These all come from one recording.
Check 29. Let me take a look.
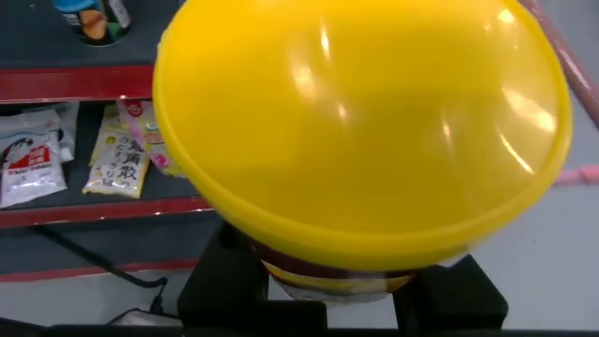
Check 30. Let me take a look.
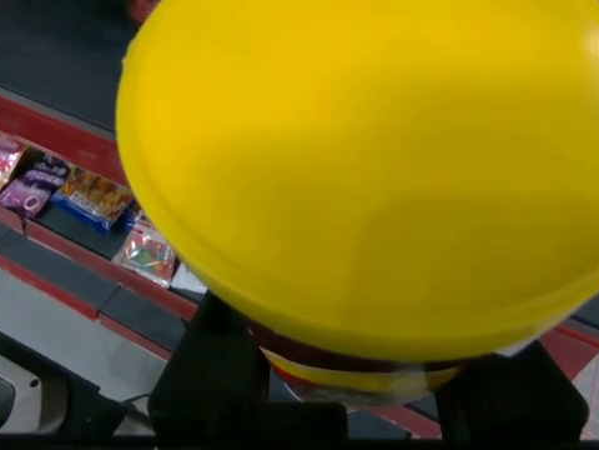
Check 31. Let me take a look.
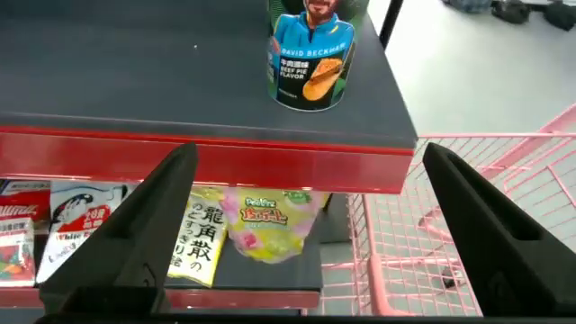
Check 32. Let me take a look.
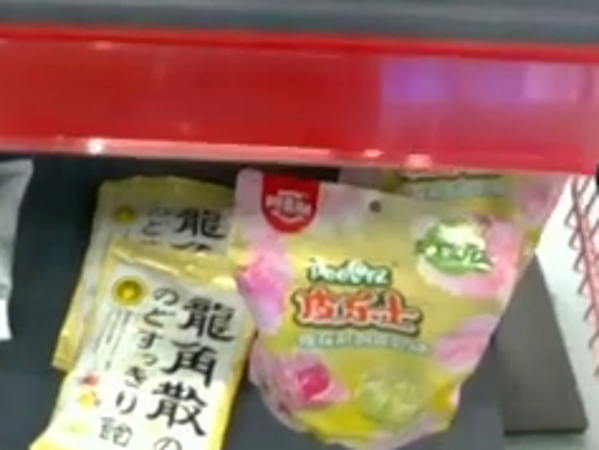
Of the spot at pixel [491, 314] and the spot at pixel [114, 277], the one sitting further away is the spot at pixel [114, 277].
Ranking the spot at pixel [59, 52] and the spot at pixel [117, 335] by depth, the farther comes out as the spot at pixel [117, 335].
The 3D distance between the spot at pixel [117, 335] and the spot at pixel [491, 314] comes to 273 millimetres.
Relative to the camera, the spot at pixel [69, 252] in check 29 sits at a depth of 1065 millimetres.
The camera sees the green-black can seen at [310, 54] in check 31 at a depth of 195 millimetres.
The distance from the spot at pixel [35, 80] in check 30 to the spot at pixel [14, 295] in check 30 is 1101 millimetres.
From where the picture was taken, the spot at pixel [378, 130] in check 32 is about 260 millimetres away.
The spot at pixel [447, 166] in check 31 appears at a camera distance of 107 millimetres.
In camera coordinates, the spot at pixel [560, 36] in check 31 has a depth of 2428 millimetres.
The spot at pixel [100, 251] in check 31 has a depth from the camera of 72 millimetres.
